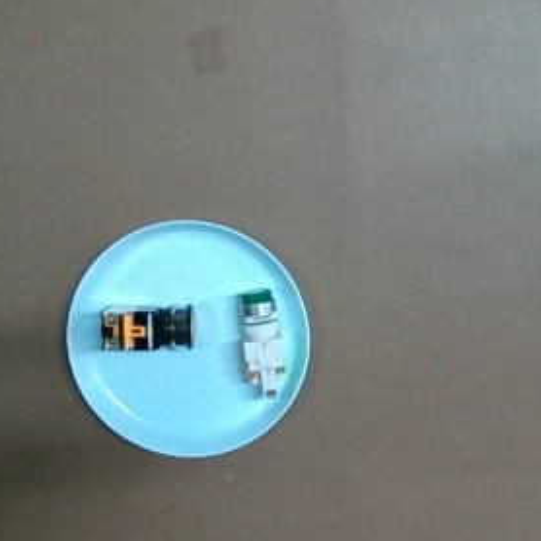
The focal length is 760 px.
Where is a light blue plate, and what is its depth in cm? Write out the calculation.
Pixel: (183, 403)
Opposite edges: (67, 338), (308, 338)
Size in the image = 308 − 67 = 241 px
Physical size ≈ 18.6 cm
Depth = focal length × physical size / size in the image = 760 × 18.6 / 241 = 58.7 cm
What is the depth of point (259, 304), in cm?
56.0
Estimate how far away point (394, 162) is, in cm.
56.8
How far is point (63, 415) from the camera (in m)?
0.61
